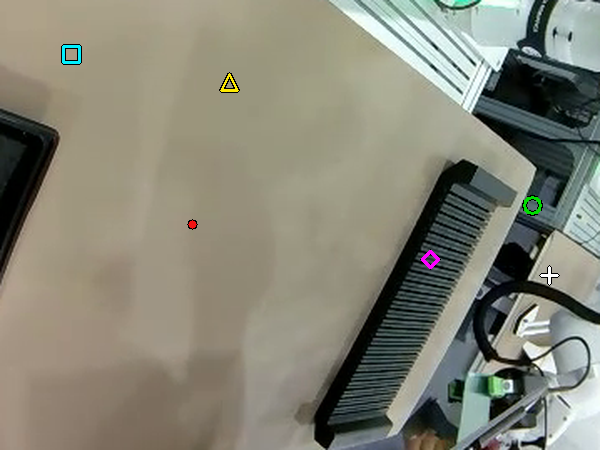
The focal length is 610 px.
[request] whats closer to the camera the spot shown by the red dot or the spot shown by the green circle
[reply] spot shown by the red dot
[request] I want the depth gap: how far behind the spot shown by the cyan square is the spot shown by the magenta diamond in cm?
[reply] 46.6
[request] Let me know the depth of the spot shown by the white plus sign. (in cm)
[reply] 193.9
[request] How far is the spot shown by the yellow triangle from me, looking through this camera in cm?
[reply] 53.2
